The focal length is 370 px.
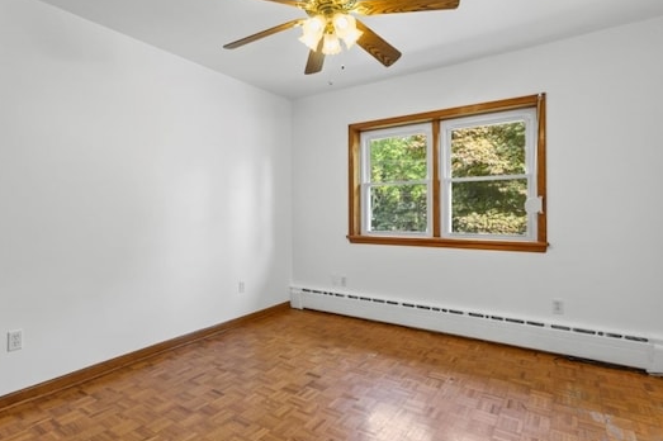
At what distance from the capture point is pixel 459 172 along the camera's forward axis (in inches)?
150

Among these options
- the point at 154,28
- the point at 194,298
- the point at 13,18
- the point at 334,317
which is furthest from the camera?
the point at 334,317

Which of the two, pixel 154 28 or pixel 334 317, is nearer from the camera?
pixel 154 28

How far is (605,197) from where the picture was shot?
3.06 m

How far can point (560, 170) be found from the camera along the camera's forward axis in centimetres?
322

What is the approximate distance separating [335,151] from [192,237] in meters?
1.95

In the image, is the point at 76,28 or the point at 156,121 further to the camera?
the point at 156,121

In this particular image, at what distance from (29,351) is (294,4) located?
2.67 m

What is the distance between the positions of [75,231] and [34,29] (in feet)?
4.50

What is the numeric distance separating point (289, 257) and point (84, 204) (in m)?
2.53

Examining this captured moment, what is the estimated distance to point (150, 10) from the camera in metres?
2.45

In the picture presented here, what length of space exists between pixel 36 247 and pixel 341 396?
2239 mm

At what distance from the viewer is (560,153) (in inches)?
127

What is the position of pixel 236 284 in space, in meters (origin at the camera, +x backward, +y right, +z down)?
(-3.90, -1.03, 0.68)

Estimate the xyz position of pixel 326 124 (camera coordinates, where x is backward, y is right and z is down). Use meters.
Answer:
(-4.45, -0.08, -1.16)

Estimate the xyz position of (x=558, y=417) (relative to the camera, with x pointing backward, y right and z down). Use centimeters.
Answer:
(-226, 130, 113)

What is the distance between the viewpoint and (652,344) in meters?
2.89

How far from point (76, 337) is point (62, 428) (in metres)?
0.71

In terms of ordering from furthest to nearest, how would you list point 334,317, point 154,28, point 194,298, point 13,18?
1. point 334,317
2. point 194,298
3. point 154,28
4. point 13,18

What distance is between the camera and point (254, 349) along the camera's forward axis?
3.22 m

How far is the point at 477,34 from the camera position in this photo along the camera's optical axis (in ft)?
9.86

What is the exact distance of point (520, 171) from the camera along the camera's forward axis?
3.52m
